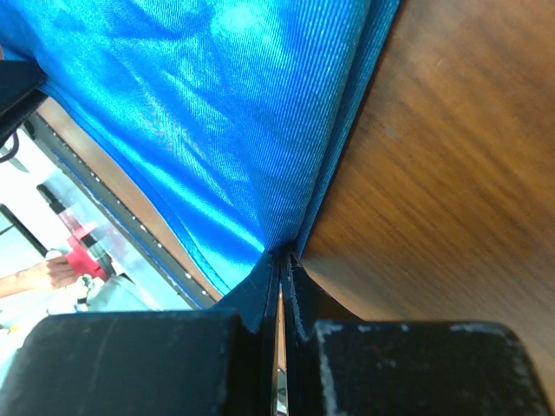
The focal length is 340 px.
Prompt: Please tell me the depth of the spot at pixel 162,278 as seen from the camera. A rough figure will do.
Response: 44 cm

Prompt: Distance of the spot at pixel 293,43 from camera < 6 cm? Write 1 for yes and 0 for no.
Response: 0

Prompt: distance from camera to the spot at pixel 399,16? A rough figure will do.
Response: 6 cm

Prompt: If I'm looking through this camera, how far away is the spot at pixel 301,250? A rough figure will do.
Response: 14 cm

